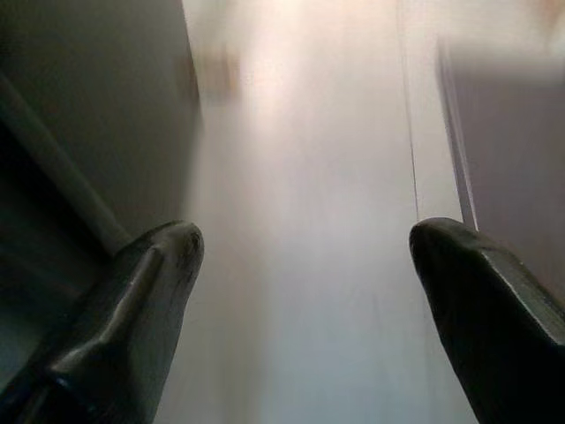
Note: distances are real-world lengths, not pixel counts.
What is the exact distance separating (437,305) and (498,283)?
2.5cm

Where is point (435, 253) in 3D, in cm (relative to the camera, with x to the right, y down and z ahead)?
(3.7, 1.1, 8.6)

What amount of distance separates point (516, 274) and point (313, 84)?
0.905 m

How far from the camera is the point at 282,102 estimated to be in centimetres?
89.1

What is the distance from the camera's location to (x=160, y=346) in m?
0.073

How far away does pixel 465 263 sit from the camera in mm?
74

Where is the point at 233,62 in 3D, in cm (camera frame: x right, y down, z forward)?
(-12.9, -39.2, 94.3)

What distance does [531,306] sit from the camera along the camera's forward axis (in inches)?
2.39

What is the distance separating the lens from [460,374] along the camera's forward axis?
80mm

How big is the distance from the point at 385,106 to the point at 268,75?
30.8 centimetres

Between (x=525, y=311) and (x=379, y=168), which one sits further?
(x=379, y=168)

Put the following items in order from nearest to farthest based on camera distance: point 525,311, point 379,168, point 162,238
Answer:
1. point 525,311
2. point 162,238
3. point 379,168

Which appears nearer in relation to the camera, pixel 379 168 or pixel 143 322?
pixel 143 322

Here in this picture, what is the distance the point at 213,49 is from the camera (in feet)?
3.096

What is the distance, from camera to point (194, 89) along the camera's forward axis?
2.972ft

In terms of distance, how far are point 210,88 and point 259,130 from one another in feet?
0.602

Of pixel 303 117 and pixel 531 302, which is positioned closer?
pixel 531 302

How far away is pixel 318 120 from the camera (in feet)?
2.848

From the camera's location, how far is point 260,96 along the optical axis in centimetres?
90.0

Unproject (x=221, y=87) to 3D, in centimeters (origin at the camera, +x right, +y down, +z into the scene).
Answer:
(-15.7, -31.5, 91.6)

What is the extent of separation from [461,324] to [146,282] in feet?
0.218

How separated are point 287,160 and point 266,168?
5.3 cm

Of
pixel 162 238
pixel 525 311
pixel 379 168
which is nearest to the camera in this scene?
pixel 525 311
